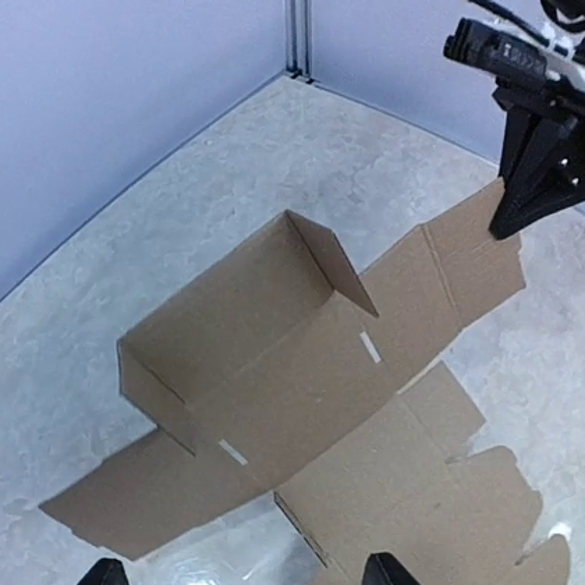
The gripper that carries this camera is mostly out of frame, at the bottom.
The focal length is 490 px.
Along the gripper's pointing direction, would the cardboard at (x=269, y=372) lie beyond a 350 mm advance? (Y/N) N
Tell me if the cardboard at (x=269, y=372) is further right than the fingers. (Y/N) Y
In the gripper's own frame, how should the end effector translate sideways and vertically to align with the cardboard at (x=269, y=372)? right 17 mm, down 50 mm
